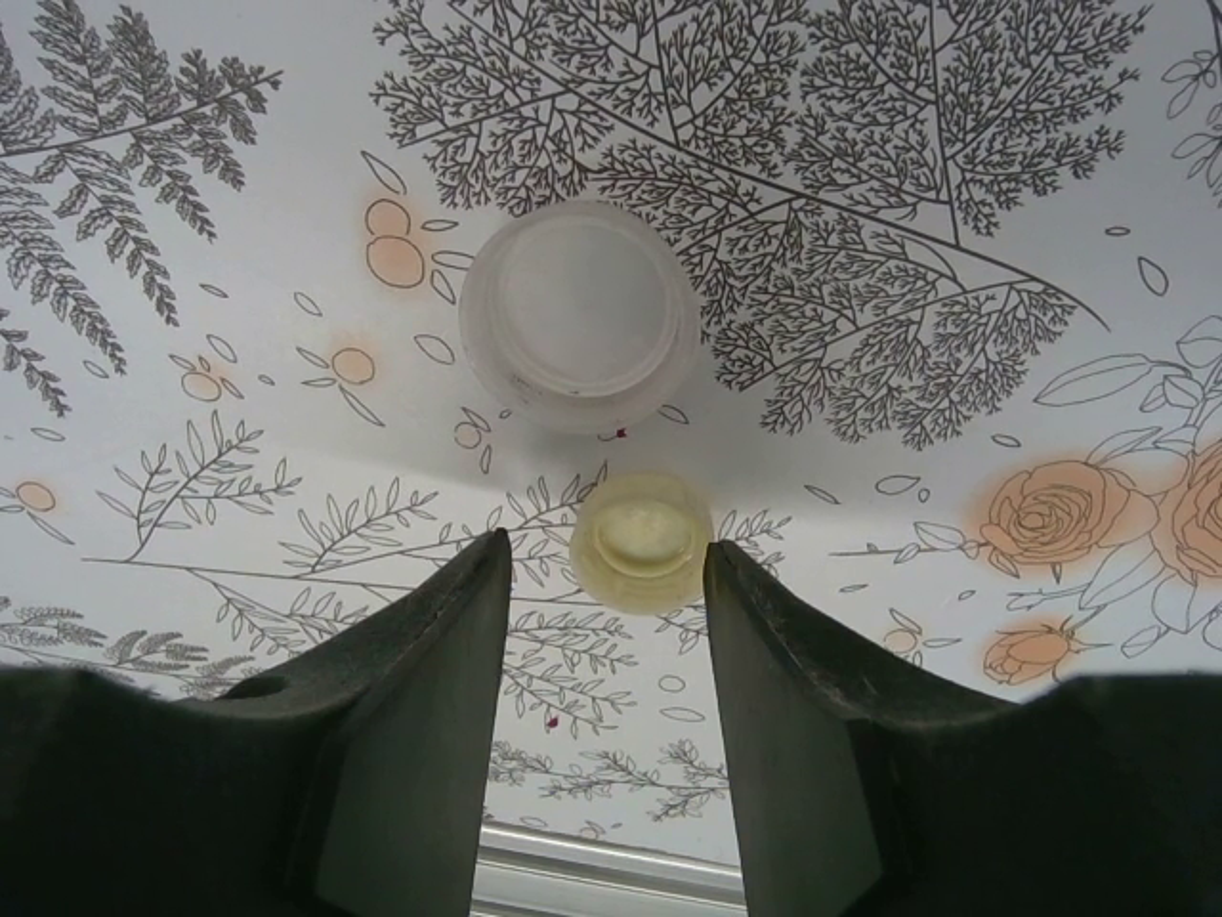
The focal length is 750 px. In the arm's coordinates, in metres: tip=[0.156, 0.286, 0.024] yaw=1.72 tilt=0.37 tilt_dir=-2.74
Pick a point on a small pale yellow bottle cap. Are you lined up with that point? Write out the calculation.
Small pale yellow bottle cap: at (642, 539)
Where the gripper would land: (611, 523)
Offset right in the image ≈ 0.007 m
Offset up in the image ≈ -0.003 m
Image right, in the arm's axes = (cos(yaw), sin(yaw)) = (cos(1.72), sin(1.72)) = (-0.149, 0.989)
Image up, in the arm's axes = (-sin(yaw), cos(yaw)) = (-0.989, -0.149)
Move = offset right * image right + offset up * image up = 0.007 * (-0.149, 0.989) + (-0.003) * (-0.989, -0.149) = (0.002, 0.007) m
Goal = tip + move = (0.156, 0.286) + (0.002, 0.007) = (0.158, 0.293) m
Distance to move = sqrt(0.002^2 + 0.007^2) = 0.007 m
Lined up (within 0.02 m)? 0.007 < 0.02, so yes
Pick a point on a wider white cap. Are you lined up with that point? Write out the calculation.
Wider white cap: at (579, 318)
Where the gripper would land: (611, 523)
Offset right in the image ≈ -0.005 m
Offset up in the image ≈ 0.045 m
Image right, in the arm's axes = (cos(yaw), sin(yaw)) = (cos(1.72), sin(1.72)) = (-0.149, 0.989)
Image up, in the arm's axes = (-sin(yaw), cos(yaw)) = (-0.989, -0.149)
Move = offset right * image right + offset up * image up = -0.005 * (-0.149, 0.989) + 0.045 * (-0.989, -0.149) = (-0.044, -0.012) m
Goal = tip + move = (0.156, 0.286) + (-0.044, -0.012) = (0.112, 0.274) m
Distance to move = sqrt((-0.044)^2 + (-0.012)^2) = 0.046 m
Lined up (within 0.02 m)? 0.046 >= 0.02, so no
